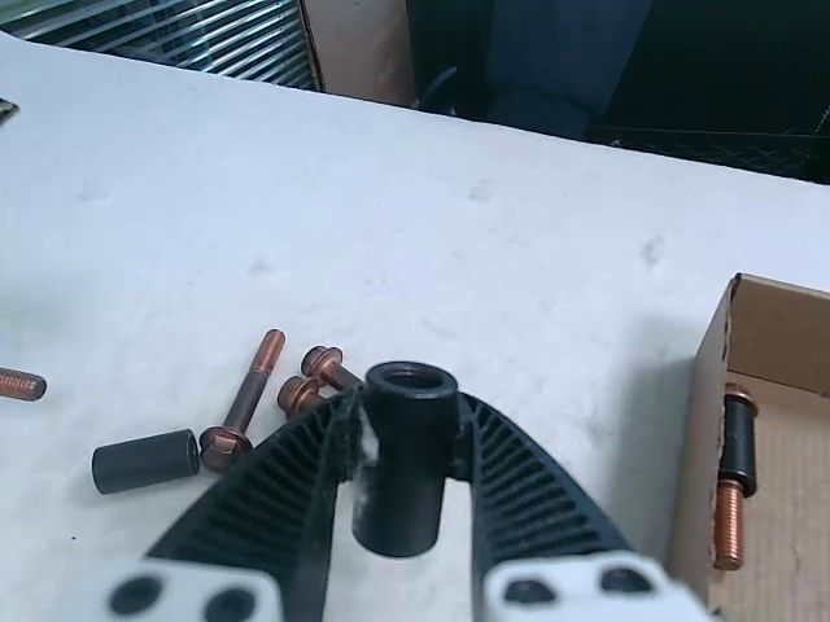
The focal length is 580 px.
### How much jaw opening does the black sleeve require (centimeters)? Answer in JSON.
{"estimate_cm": 2.0}

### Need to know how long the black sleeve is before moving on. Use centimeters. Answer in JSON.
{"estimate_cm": 4.4}

